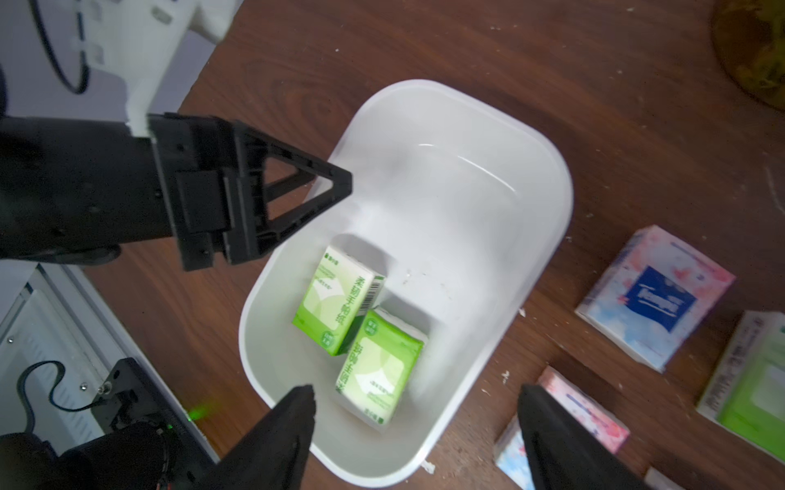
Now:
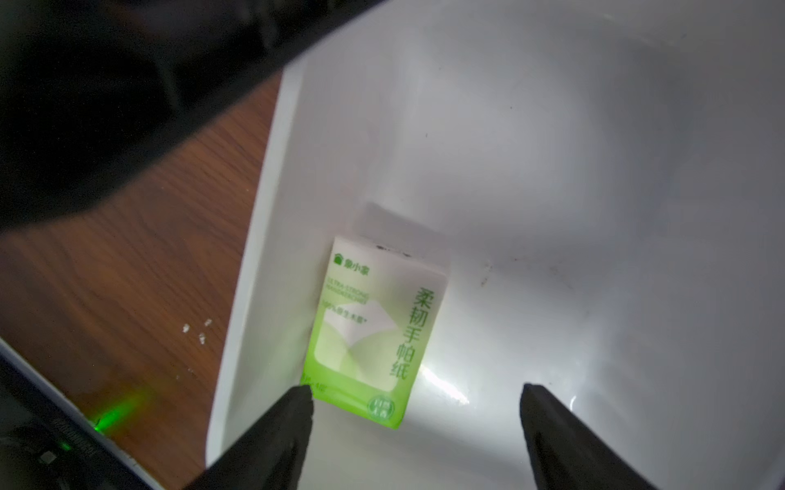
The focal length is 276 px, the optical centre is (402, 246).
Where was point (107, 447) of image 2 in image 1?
[190, 430]
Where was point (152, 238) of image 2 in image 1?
[232, 288]
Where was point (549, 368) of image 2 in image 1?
[451, 338]
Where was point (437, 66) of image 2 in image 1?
[368, 181]
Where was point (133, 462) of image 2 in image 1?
[204, 438]
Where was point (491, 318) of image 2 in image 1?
[411, 308]
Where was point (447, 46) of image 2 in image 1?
[371, 172]
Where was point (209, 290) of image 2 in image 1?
hidden
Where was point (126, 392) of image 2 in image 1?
[207, 386]
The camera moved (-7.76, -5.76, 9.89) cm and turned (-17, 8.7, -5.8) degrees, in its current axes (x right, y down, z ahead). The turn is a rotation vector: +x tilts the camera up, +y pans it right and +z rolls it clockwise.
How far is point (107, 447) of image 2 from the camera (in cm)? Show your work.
In image 1: (190, 430)
Lens distortion: small, but non-square pixels can throw off triangulation
Depth: about 18.1 cm
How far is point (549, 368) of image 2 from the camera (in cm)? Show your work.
In image 1: (451, 338)
Lens distortion: small, but non-square pixels can throw off triangulation
Depth: about 14.6 cm
